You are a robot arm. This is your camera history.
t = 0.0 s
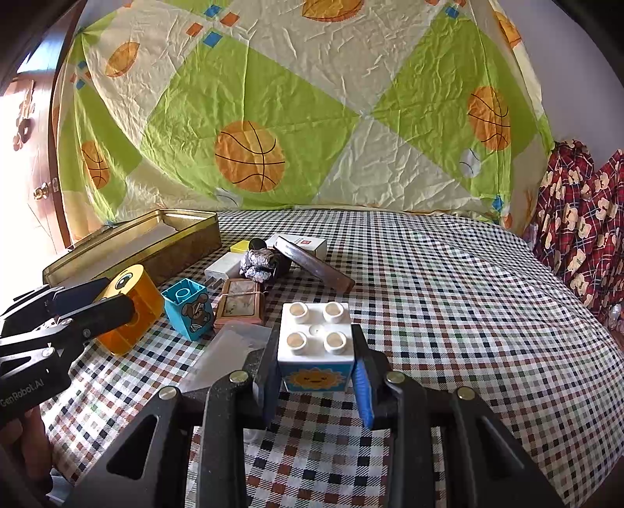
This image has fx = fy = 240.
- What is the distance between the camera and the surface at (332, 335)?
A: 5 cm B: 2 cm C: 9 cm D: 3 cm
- C
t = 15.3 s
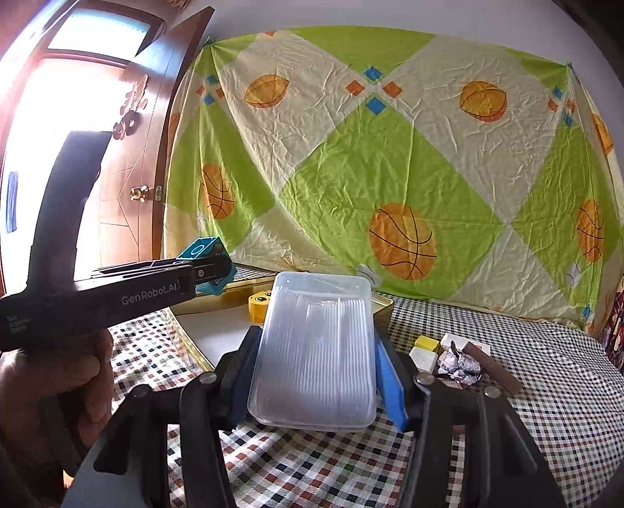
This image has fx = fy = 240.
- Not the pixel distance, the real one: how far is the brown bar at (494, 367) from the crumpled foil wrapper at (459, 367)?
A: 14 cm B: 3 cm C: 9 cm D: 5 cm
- D
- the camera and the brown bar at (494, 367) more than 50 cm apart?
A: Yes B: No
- B
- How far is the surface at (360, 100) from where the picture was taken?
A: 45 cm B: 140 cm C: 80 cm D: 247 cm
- A
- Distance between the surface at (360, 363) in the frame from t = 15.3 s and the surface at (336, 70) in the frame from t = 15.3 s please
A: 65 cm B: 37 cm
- A
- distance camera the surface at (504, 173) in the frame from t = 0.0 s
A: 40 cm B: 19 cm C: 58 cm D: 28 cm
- A
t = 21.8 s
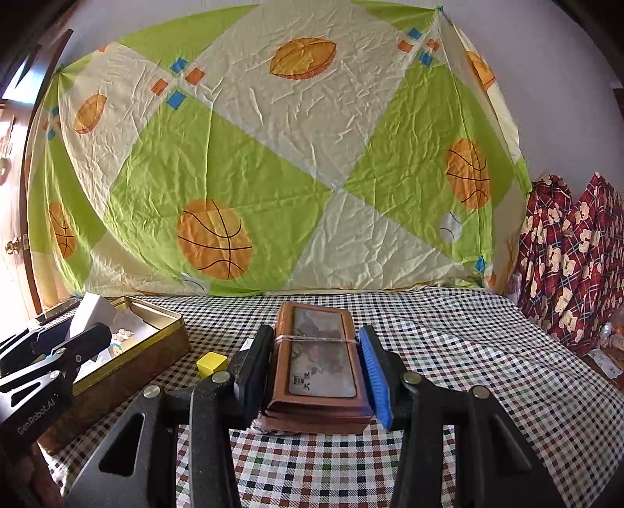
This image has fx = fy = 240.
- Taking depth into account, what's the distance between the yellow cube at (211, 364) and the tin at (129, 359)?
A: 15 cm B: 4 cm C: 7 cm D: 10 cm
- D
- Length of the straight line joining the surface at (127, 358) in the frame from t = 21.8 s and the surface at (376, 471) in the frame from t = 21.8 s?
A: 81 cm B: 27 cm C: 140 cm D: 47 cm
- B
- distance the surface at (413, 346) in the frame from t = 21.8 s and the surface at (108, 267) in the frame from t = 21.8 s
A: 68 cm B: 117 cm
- A
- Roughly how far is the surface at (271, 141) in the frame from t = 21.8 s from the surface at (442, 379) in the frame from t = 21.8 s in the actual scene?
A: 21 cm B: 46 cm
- B
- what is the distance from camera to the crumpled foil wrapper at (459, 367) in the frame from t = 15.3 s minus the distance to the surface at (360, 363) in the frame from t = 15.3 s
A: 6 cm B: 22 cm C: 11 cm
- C
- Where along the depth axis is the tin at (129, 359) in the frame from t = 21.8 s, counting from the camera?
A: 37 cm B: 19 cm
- B
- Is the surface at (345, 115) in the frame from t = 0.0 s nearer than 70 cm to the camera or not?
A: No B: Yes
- B
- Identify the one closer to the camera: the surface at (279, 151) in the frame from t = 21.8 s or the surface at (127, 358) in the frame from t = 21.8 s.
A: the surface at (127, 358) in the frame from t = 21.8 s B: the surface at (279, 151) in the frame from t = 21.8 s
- A
